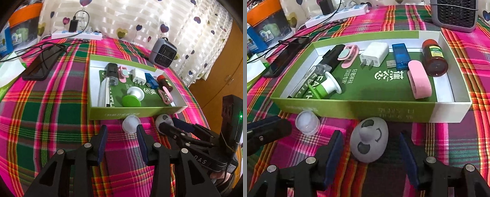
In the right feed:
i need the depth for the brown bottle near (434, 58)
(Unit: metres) Roughly 0.146 metres
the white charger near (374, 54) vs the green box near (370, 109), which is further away The white charger
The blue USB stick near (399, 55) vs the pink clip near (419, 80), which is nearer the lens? The pink clip
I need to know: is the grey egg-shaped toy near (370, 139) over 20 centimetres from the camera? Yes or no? No
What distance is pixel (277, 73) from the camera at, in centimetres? Roughly 26.0 centimetres
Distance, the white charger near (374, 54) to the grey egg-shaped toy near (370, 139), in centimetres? Roughly 12.4 centimetres
